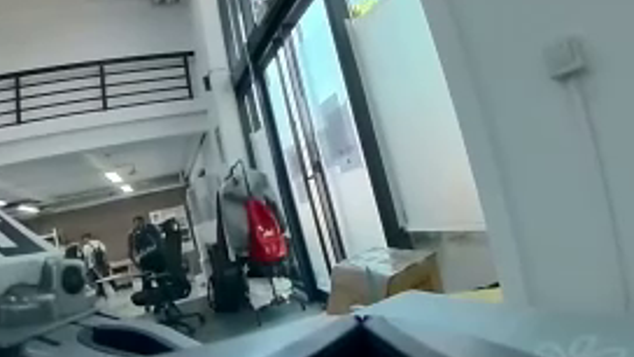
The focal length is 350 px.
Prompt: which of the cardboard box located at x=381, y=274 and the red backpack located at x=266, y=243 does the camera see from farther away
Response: The red backpack is the farther one.

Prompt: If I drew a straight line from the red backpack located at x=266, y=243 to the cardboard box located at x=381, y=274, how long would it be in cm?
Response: roughly 181.0 cm

